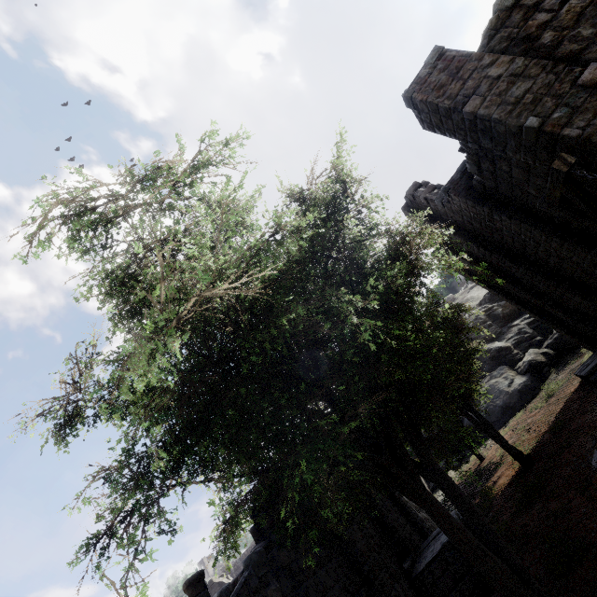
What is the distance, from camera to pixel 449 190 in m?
11.5

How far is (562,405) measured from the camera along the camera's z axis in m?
17.6

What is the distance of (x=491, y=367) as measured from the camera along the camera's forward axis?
30.8m

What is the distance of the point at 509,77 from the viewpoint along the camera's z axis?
627 centimetres

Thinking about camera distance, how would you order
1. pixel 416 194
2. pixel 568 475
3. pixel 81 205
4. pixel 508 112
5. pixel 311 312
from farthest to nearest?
pixel 416 194
pixel 568 475
pixel 508 112
pixel 311 312
pixel 81 205

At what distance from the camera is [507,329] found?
3269 centimetres

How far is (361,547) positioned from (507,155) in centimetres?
1159

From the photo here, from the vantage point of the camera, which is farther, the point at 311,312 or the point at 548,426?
the point at 548,426

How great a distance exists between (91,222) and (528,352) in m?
34.3

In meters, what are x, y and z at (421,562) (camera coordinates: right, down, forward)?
(4.65, 10.02, 11.31)

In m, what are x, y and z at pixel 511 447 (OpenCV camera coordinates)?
(10.82, 7.55, 15.15)

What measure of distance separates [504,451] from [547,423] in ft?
11.8

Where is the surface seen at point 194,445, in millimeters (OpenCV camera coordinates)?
(-1524, 2153, 4375)

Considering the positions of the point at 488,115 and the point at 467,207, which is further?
the point at 467,207

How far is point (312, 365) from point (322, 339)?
25.6 inches

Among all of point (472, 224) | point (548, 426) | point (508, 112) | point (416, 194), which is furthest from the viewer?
point (548, 426)

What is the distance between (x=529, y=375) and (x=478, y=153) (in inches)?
1000

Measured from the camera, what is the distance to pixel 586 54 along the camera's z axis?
19.1 ft

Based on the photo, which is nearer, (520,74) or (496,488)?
(520,74)

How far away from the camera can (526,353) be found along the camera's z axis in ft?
92.8

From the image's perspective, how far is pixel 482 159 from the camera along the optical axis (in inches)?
344

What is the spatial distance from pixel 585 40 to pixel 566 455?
47.7ft

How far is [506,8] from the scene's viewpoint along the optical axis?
6848mm
